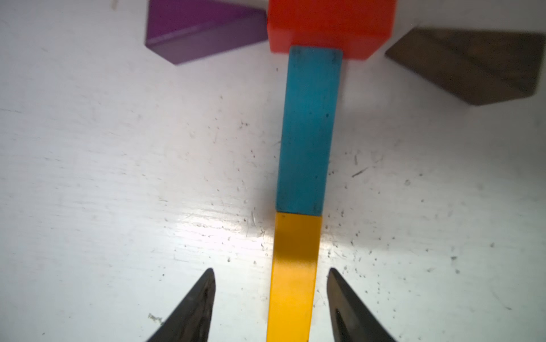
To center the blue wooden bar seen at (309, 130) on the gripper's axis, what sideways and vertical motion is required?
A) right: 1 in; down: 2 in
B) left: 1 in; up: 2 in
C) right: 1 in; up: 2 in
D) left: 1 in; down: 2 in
C) right: 1 in; up: 2 in
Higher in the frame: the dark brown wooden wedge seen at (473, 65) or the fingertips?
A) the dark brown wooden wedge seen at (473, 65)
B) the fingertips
A) the dark brown wooden wedge seen at (473, 65)
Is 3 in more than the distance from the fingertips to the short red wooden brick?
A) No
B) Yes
A) No
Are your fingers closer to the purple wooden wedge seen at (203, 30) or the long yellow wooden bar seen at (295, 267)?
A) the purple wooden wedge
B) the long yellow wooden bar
B) the long yellow wooden bar
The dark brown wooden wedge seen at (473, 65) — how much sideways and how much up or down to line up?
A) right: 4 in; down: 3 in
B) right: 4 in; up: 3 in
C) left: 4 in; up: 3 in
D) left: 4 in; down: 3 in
B) right: 4 in; up: 3 in
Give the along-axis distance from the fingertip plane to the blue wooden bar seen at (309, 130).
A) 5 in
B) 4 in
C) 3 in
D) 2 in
D) 2 in
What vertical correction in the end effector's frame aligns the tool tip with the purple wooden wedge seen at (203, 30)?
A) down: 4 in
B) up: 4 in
B) up: 4 in
